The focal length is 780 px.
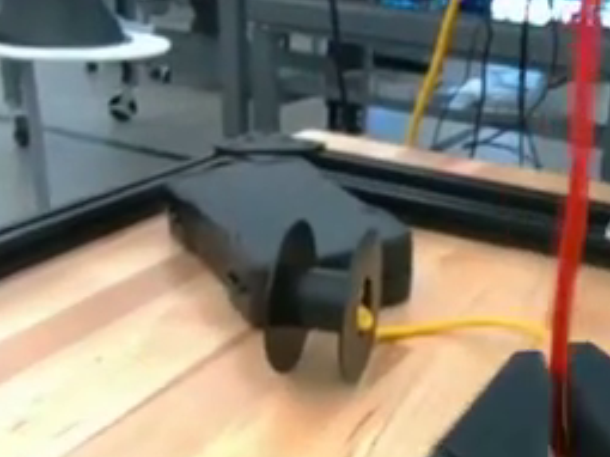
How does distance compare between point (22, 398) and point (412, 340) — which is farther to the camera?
point (412, 340)

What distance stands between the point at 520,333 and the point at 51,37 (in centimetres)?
152.6

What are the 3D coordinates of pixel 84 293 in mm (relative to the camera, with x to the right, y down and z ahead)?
(-109, 34, 432)

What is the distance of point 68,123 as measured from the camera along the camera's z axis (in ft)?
11.401

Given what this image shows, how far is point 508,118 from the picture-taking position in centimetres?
207.2

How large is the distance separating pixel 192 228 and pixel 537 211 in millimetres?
222

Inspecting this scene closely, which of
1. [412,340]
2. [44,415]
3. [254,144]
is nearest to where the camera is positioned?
[44,415]

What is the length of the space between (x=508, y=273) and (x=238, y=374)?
181 mm

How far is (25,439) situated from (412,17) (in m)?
1.962

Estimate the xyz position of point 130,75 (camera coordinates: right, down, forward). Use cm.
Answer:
(-81.6, -74.3, 407.3)

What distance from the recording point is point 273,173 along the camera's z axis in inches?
19.68

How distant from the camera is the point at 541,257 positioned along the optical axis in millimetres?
471

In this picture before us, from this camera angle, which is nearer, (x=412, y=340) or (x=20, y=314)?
(x=412, y=340)

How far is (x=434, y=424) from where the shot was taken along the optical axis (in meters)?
0.312

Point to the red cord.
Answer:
(577, 99)

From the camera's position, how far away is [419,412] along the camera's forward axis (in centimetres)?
32.1

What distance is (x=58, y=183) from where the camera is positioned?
2814 mm

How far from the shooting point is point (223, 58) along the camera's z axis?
253.0cm
